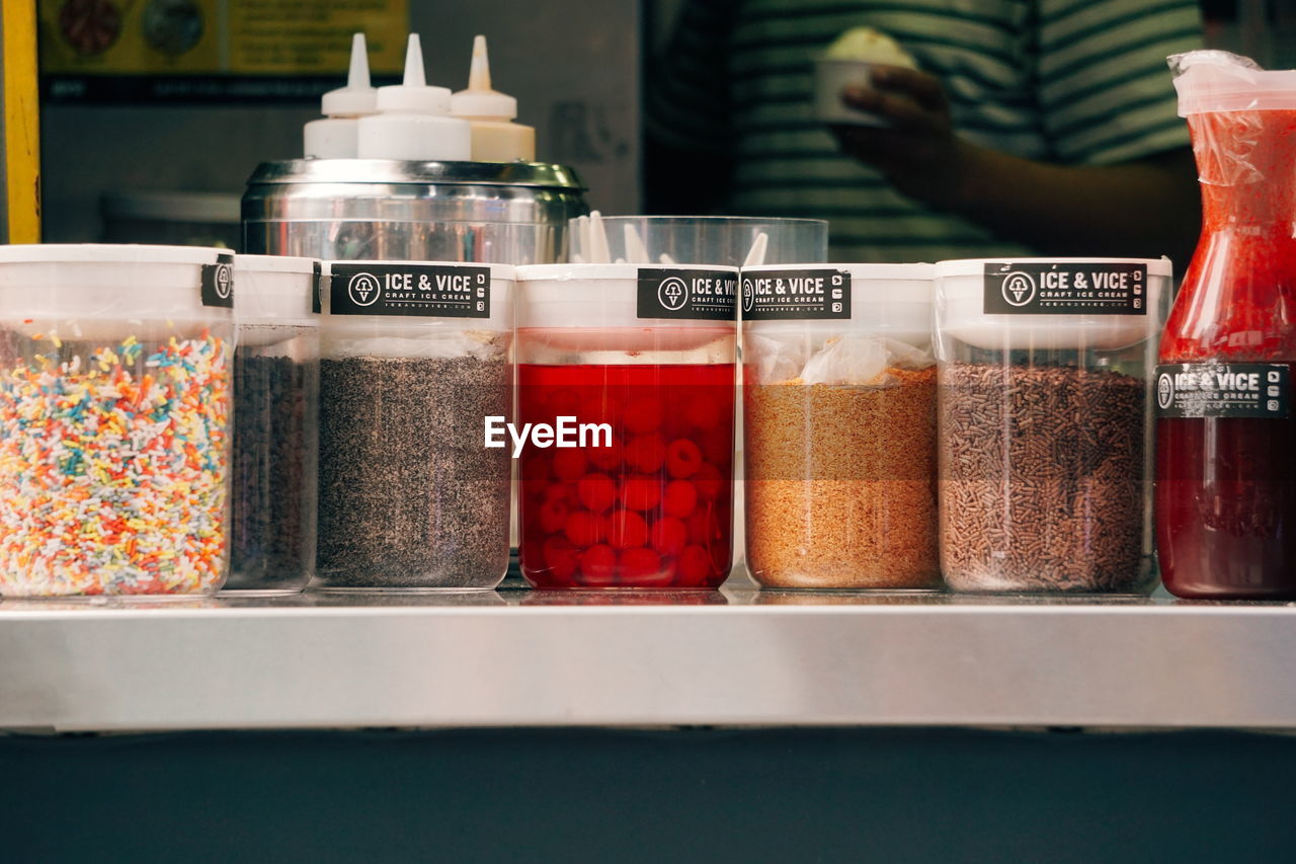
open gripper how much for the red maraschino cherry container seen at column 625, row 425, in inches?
4.4 in.

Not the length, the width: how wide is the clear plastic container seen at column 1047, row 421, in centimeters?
10.8 cm.

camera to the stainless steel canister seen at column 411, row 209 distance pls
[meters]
1.222 m.

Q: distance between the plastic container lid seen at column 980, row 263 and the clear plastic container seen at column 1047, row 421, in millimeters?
87 mm.

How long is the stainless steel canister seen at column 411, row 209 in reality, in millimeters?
191 mm.

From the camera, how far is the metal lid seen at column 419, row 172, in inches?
48.1 in.

